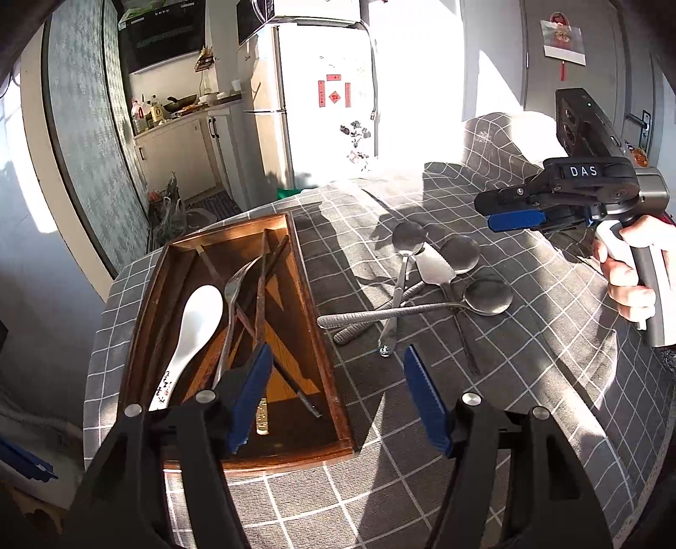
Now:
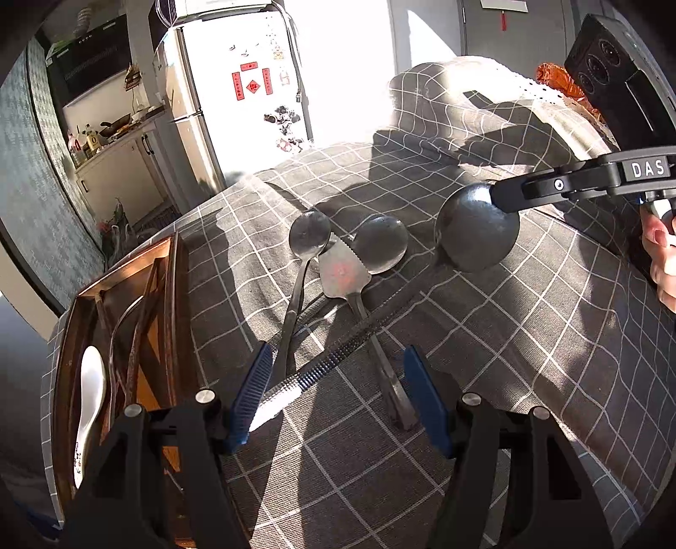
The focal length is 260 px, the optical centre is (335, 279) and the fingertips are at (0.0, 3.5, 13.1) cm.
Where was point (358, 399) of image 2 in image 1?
[446, 351]
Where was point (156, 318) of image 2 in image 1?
[275, 276]
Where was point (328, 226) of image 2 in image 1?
[424, 235]
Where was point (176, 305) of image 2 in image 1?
[304, 266]
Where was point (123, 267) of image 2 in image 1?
[230, 229]
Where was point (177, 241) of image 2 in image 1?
[293, 220]
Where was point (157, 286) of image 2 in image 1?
[272, 250]
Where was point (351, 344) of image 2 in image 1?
[444, 316]
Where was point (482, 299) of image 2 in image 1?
[524, 303]
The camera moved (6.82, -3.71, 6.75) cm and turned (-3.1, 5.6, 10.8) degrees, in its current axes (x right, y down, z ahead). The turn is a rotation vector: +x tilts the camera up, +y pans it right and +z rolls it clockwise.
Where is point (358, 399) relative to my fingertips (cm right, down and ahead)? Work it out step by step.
In image 1: (446, 351)
Lens distortion: small
Corrected for the turn = (446, 351) rotated by (3.1, -5.6, -10.8) degrees = (426, 315)
Shift in y = 315 - 399 = -84 px
Pixels from centre = 315 - 279 = 36 px
Depth = (focal length · move down - pixels from centre · move ahead) / shift = (260 · (-3.71) - 36 · 6.75) / (-84) = (-964.6 - 243) / (-84) = -1207.6 / (-84) = 14.4 cm
Right of the camera ≈ 1.3 cm
Down from the camera ≈ 7.2 cm
Offset = (right, down, depth) - fingertips = (1.3, 7.2, 14.4) - (0.0, 3.5, 13.1) = (1.3, 3.7, 1.3) cm
Is that point where the fingertips would close? no
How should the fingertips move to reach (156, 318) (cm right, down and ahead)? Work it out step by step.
In image 1: (275, 276)
Lens distortion: too large to triangulate
Estimated depth ≈ 18.5 cm
Right of the camera ≈ -15.6 cm
Down from the camera ≈ 3.4 cm
Offset = (right, down, depth) - fingertips = (-15.6, 3.4, 18.5) - (0.0, 3.5, 13.1) = (-15.6, -0.1, 5.4) cm
Is that point where the fingertips would close? no
